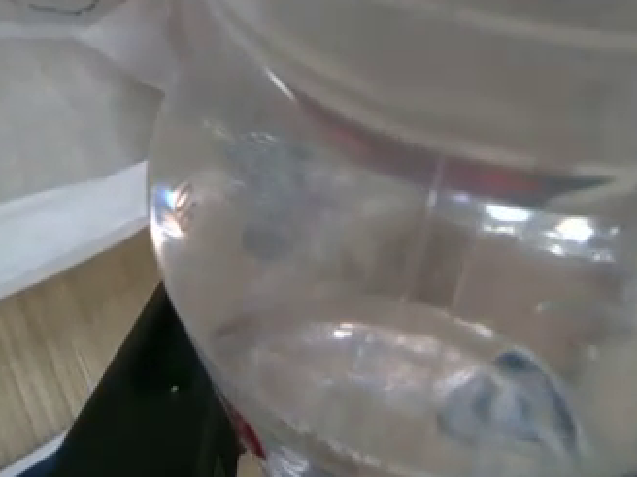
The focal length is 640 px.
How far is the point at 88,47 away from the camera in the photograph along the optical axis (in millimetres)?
360

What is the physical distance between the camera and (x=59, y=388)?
269 mm

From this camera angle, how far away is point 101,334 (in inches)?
11.49

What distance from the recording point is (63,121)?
0.325 metres

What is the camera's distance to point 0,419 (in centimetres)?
24.8

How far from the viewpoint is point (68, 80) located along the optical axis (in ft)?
1.120

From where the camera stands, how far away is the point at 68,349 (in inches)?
10.97

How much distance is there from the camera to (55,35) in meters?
0.350

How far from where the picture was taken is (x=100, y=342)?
29.0 centimetres
